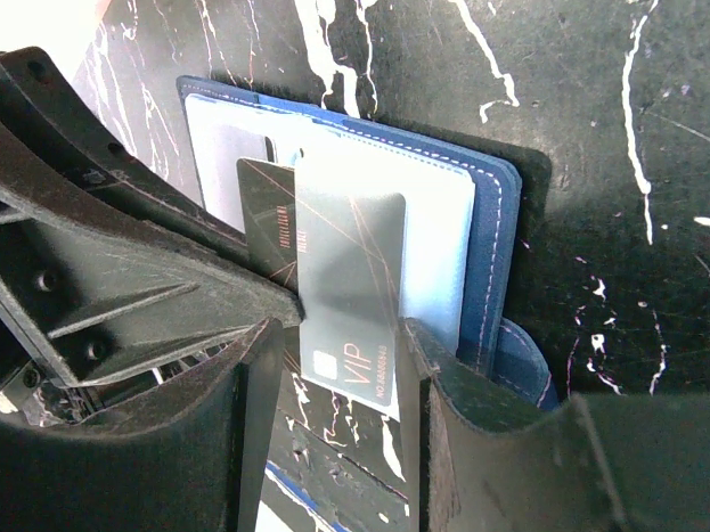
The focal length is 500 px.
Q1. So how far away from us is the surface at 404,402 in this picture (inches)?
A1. 5.1 in

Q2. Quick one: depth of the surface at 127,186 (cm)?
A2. 16.0 cm

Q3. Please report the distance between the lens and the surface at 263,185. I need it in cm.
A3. 15.9 cm

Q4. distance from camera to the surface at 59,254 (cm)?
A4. 15.6 cm

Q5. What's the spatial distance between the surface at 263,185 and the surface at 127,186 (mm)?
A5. 44 mm

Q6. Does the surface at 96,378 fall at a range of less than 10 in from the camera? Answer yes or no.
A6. yes

